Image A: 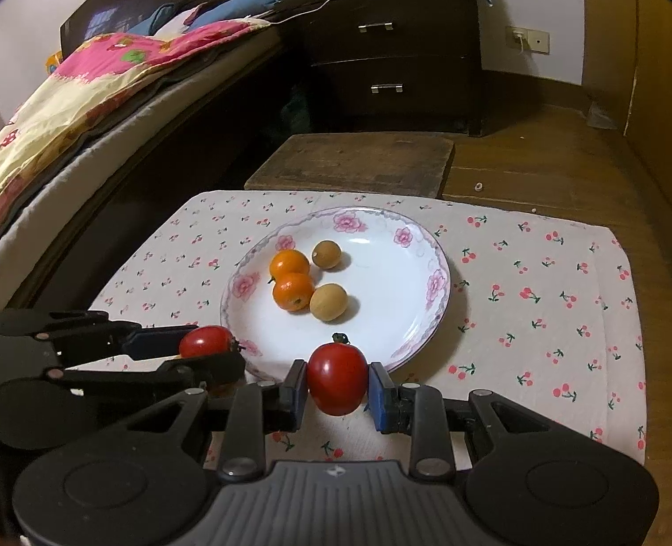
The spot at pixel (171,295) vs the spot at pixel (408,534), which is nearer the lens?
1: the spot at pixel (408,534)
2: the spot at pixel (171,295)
1

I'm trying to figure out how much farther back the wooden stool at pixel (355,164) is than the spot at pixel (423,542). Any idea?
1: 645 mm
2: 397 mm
2

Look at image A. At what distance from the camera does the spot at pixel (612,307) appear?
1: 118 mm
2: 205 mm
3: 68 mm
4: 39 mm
2

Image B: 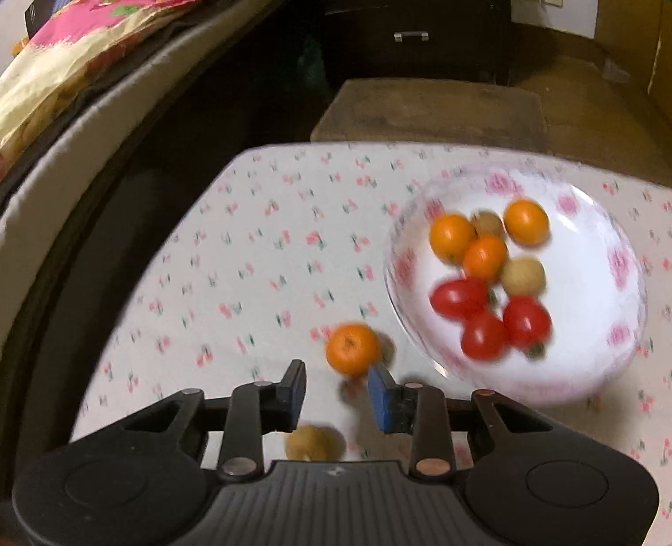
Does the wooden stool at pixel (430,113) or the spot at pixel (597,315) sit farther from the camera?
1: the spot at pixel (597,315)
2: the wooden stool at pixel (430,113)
2

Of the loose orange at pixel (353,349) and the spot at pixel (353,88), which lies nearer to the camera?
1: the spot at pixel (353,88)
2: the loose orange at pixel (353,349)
2

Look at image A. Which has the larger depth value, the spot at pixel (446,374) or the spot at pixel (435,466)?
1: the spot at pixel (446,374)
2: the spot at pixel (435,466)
1

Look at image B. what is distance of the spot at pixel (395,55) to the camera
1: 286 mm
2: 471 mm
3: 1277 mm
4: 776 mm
4

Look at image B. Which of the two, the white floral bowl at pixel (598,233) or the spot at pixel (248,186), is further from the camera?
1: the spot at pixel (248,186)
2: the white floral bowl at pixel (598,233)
1

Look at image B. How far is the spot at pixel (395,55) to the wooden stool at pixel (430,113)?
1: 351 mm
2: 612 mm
2

